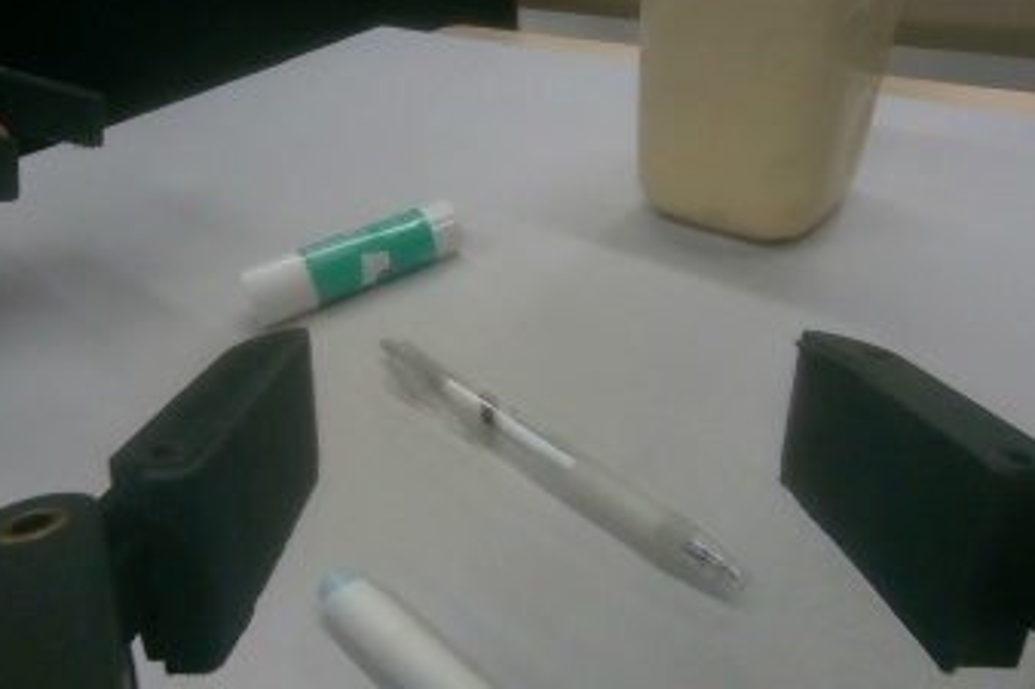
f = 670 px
Question: A hand reaching in from which edge of the photo is less likely to knock the cup, left or right?
(a) left
(b) right
Answer: (a)

Question: To bring the cup to the middle of the view, should the image content be dragged right or left?
(a) left
(b) right
Answer: (a)

